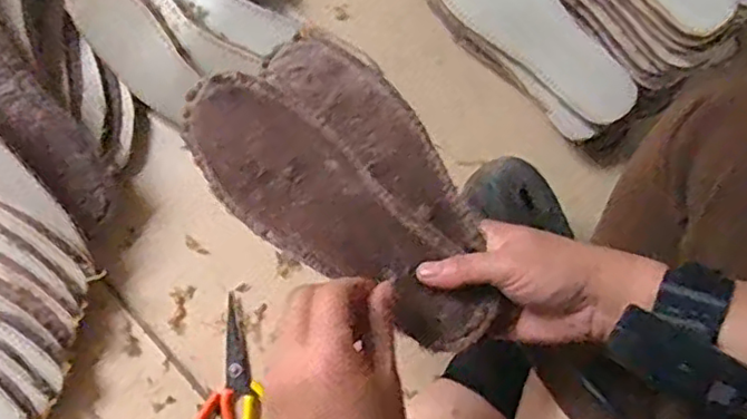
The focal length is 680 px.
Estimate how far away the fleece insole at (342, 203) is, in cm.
44.3
